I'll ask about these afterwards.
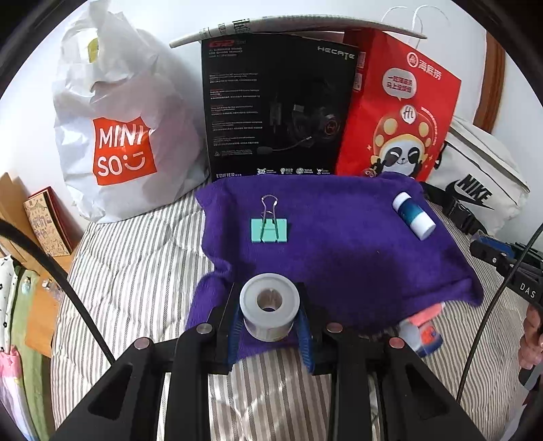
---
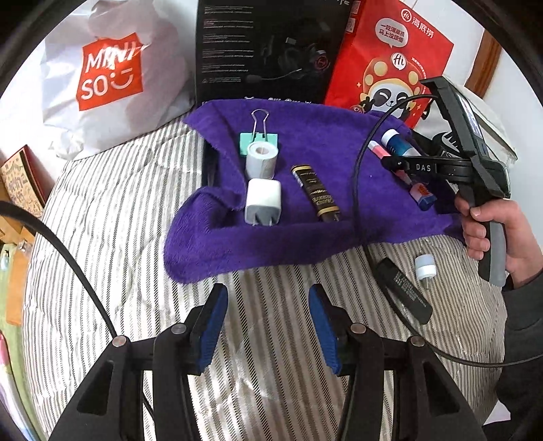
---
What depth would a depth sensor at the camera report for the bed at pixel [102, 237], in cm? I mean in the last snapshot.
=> 15 cm
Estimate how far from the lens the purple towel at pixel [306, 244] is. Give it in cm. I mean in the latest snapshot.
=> 15 cm
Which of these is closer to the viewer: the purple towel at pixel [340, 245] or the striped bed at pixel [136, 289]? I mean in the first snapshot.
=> the striped bed
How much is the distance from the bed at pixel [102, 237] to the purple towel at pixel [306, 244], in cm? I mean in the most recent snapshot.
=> 18 cm
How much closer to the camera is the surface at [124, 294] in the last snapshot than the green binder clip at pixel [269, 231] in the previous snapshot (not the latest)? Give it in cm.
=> 11 cm
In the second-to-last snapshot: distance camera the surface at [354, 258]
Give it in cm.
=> 23 cm
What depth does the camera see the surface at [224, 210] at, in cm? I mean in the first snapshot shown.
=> 23 cm
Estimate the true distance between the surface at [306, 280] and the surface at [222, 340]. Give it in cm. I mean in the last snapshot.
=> 8 cm
